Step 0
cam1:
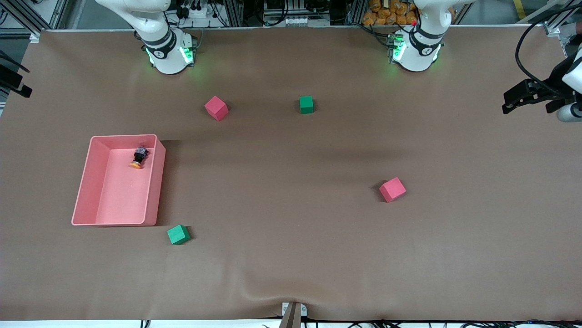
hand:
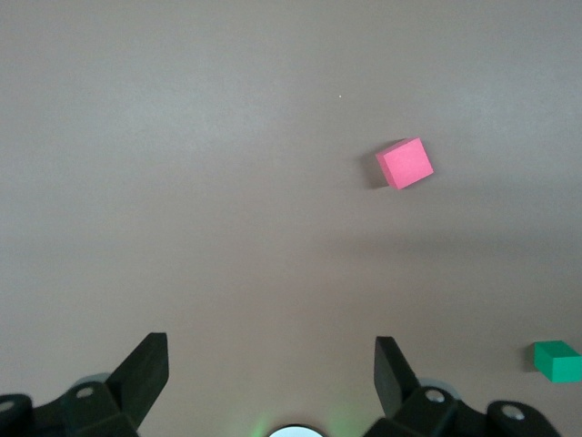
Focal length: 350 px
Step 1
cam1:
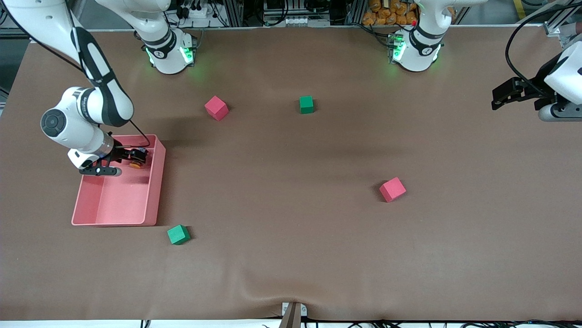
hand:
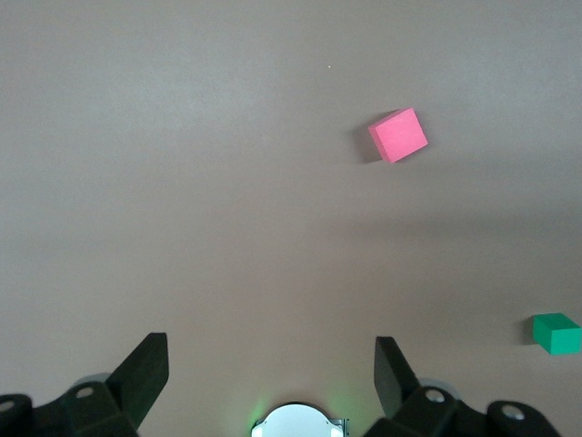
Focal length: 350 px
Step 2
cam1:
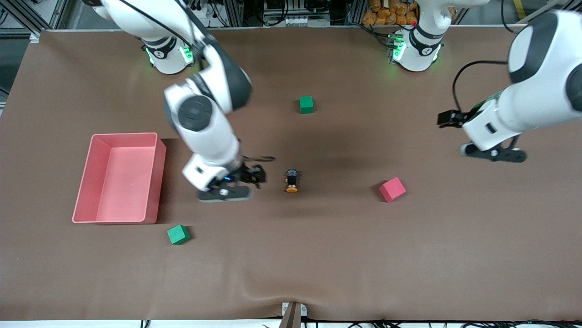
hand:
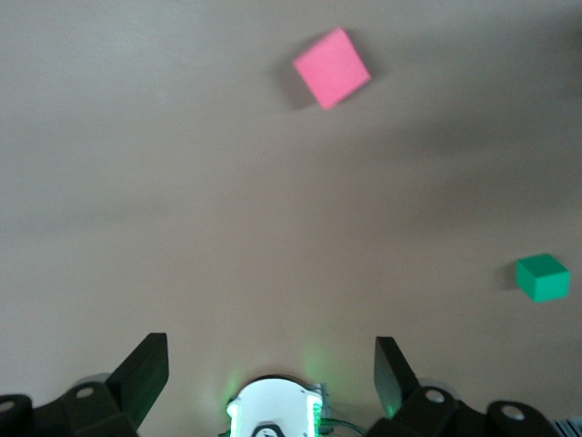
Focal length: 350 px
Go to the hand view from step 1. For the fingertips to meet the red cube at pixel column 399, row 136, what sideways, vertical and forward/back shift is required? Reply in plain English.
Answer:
About 16.2 cm to the right, 15.6 cm up and 36.2 cm forward.
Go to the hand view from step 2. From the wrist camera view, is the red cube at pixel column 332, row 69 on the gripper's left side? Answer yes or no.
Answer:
No
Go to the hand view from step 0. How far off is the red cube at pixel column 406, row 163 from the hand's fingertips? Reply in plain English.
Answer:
Around 44.0 cm to the red cube at pixel column 406, row 163.
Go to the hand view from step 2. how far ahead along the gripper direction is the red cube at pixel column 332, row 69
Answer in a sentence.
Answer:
That'd be 22.5 cm.
